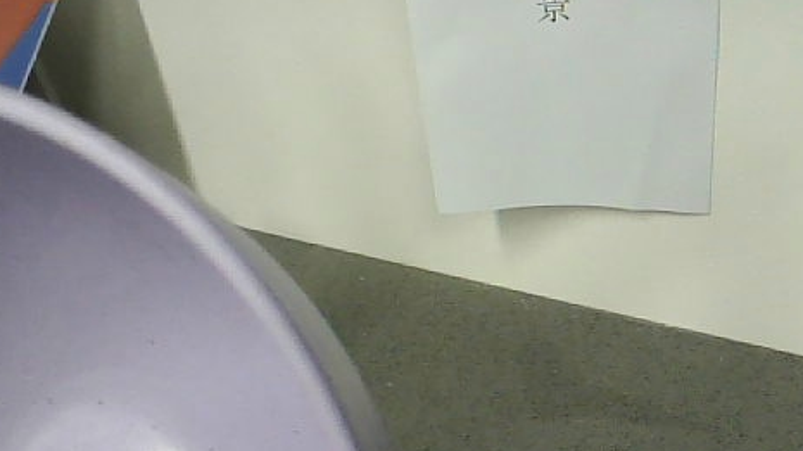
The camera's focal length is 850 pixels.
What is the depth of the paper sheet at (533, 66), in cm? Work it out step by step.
Physical size ≈ 20.3 cm
Edge pixels: (418, 66), (715, 66)
Size in pixels = 715 − 418 = 297 px
Depth = focal length × physical size ÷ size in pixels = 850 × 20.3 ÷ 297 = 58.1 cm
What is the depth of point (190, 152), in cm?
98.2
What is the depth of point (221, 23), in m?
0.823
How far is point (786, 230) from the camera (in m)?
0.596
